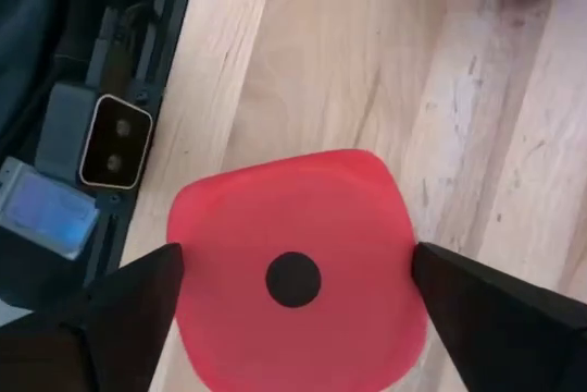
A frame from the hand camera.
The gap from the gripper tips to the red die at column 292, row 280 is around 0.7 cm.
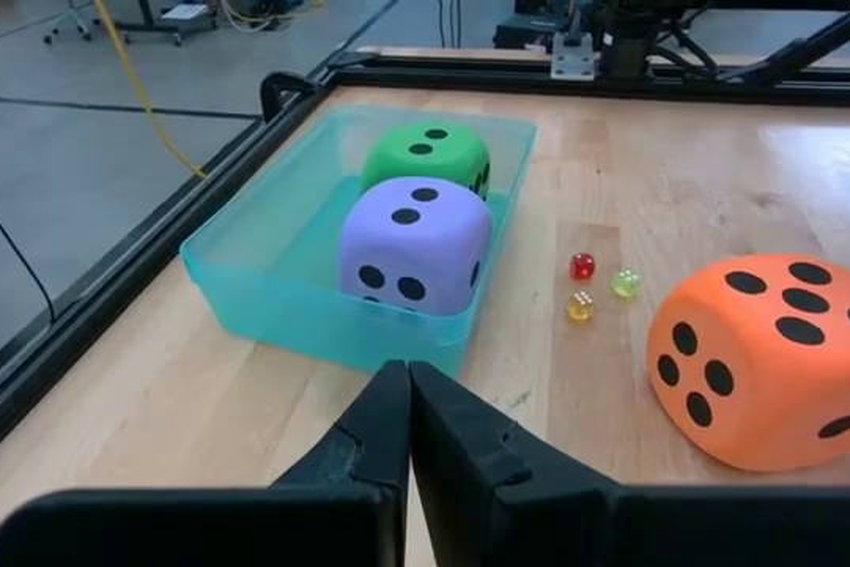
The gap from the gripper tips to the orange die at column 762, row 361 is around 19.3 cm.
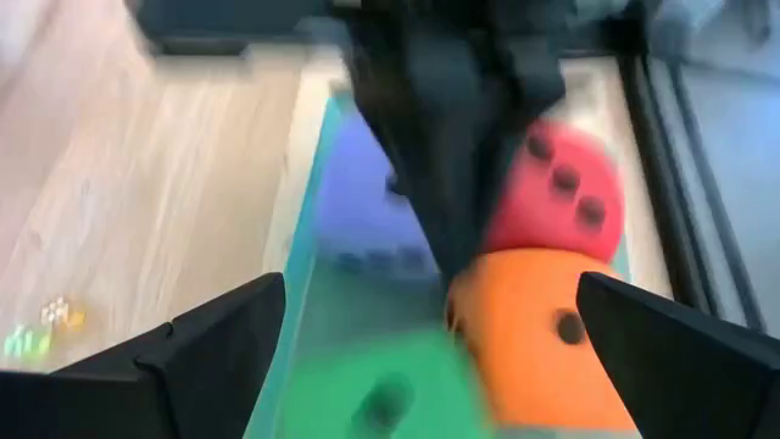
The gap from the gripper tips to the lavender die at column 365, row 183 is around 10.3 cm.
